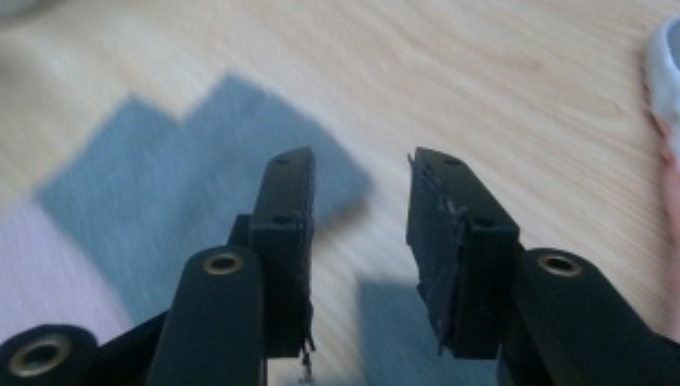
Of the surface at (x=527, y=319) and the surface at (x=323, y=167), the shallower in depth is the surface at (x=527, y=319).
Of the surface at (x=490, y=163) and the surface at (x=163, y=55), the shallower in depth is the surface at (x=490, y=163).
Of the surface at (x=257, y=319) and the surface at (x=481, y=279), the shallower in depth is the surface at (x=257, y=319).
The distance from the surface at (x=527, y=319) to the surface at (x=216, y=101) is 7.1 inches.
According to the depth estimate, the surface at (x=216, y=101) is 8.5 inches from the camera.
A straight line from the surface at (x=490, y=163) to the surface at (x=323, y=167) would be 2.9 inches long.
